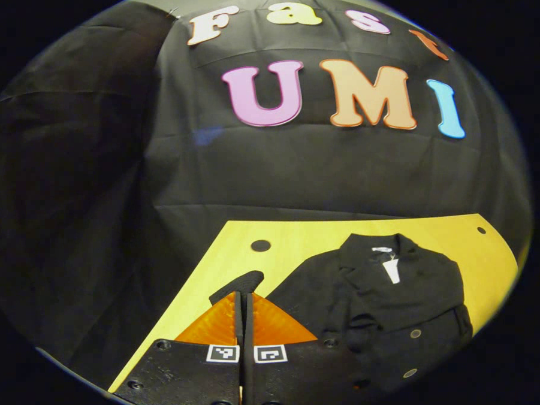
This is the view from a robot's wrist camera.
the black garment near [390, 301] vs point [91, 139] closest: the black garment near [390, 301]
